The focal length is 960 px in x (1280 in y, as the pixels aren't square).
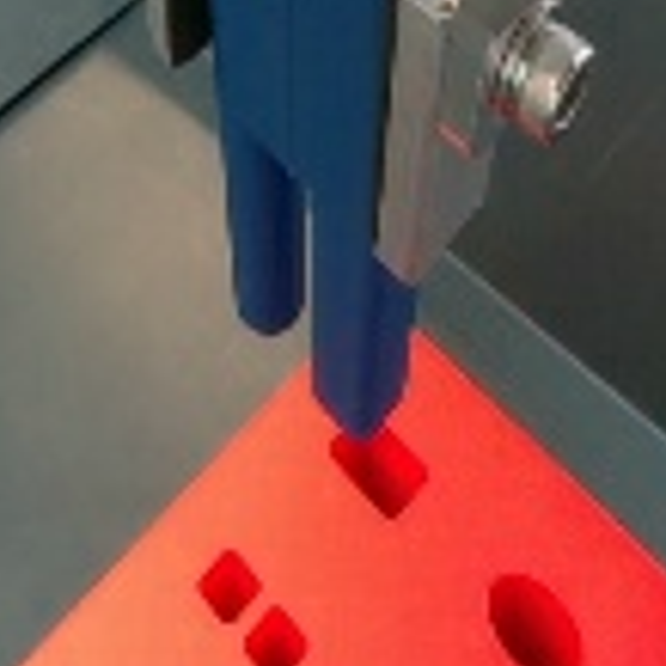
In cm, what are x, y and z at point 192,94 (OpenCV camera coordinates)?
(-8.2, -10.4, 54.9)

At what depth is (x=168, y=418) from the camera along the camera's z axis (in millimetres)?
446

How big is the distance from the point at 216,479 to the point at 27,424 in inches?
4.71

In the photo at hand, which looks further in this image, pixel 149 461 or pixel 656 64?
pixel 149 461

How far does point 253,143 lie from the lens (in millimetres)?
162

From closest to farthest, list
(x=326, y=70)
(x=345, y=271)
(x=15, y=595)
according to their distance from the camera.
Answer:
(x=326, y=70) < (x=345, y=271) < (x=15, y=595)

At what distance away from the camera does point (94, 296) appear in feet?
1.571

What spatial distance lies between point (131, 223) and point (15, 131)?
90mm

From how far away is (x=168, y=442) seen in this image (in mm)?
439

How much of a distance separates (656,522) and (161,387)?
0.229m

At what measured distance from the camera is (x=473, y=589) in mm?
357

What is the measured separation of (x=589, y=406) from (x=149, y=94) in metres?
0.276

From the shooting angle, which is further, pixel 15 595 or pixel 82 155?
pixel 82 155

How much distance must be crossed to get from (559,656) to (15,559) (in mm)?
228

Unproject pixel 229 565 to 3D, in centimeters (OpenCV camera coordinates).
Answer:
(-4.0, 6.7, 36.5)

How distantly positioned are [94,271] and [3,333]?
5.2cm

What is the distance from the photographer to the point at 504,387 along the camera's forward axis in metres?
0.460

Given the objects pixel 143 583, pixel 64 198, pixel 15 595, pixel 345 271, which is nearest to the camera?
pixel 345 271

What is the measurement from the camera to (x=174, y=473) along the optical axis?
433mm

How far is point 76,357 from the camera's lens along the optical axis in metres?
0.461

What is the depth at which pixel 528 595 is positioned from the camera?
0.367 m

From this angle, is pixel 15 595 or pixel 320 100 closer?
pixel 320 100

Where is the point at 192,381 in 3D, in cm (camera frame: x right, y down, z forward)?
(-6.8, 1.7, 45.6)
